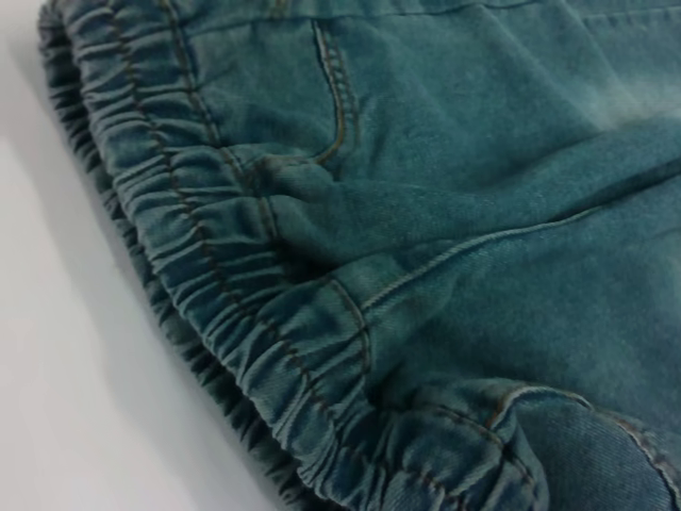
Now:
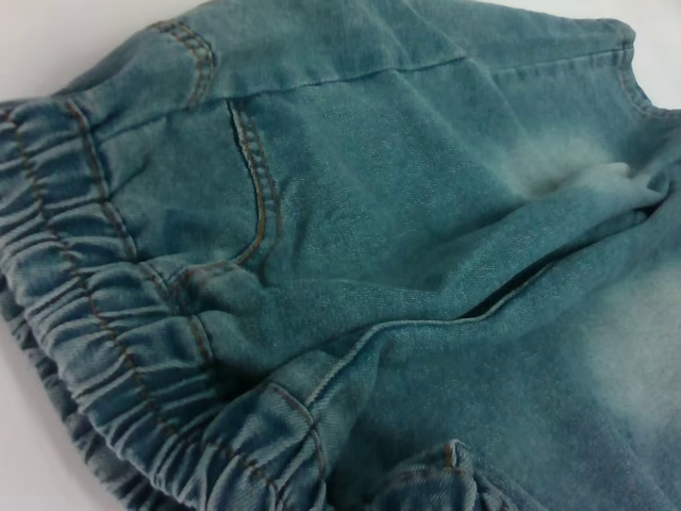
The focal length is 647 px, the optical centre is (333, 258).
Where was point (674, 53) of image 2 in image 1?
out of view
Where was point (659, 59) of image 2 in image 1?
out of view
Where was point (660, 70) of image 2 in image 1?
out of view
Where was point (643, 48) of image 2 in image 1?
out of view
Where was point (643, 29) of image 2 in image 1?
out of view
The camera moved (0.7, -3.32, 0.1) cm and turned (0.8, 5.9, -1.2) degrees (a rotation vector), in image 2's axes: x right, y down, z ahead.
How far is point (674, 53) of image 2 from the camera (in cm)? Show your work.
Match in image 1: out of view, so can't triangulate
Depth ≈ 62.1 cm
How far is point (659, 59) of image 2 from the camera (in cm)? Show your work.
Match in image 1: out of view, so can't triangulate
Depth ≈ 59.7 cm
